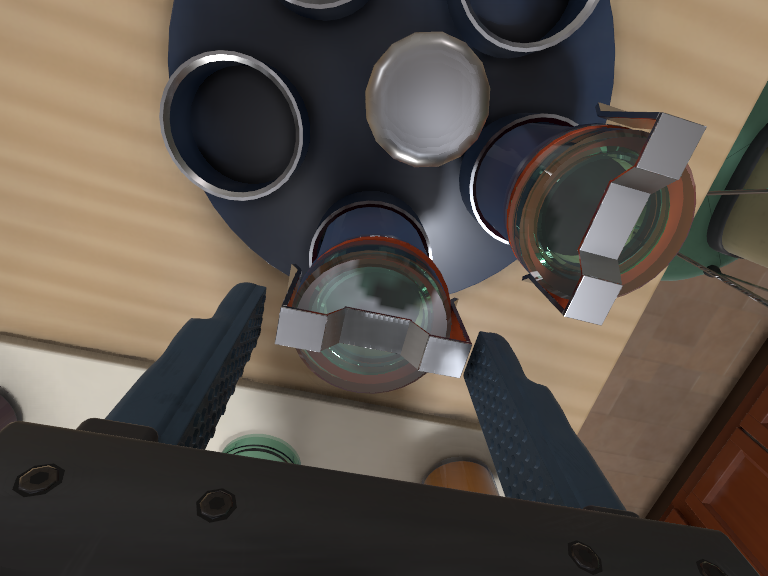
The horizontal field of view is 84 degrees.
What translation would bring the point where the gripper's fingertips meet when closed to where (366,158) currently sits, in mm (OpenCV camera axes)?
(-4, -84, 70)

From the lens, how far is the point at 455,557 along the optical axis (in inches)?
2.15

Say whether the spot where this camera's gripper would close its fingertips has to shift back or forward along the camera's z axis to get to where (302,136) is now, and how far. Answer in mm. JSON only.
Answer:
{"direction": "forward", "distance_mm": 40}

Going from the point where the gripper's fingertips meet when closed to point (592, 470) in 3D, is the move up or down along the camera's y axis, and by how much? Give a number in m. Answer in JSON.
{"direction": "down", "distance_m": 0.025}

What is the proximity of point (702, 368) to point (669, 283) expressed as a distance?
34.5 cm

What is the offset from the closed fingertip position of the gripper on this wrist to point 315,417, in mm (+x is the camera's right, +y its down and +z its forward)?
(-42, 73, 140)

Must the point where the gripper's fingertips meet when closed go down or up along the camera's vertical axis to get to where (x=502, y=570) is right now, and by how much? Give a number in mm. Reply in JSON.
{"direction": "down", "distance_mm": 20}

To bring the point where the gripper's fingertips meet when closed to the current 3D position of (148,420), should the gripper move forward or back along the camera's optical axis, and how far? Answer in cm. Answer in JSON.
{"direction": "back", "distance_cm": 7.4}

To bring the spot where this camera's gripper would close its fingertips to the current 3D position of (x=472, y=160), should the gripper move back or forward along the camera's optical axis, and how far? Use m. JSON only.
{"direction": "forward", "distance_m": 0.053}

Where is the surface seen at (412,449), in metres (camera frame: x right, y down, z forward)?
(0.021, 0.116, 0.306)

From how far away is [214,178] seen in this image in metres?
0.211

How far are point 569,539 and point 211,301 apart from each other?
9.67 inches

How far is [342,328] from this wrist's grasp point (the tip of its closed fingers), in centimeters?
1.0

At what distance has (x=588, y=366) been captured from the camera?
29.4 centimetres

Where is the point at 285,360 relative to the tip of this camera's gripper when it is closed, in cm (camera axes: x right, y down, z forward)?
(-6.1, 3.2, 13.2)

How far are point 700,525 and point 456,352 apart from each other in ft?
5.424

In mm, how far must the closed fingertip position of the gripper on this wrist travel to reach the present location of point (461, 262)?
111

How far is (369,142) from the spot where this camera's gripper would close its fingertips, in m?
0.113

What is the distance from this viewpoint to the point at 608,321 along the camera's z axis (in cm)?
28.0

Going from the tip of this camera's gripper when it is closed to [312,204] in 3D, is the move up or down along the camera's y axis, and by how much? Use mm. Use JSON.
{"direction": "up", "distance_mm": 61}
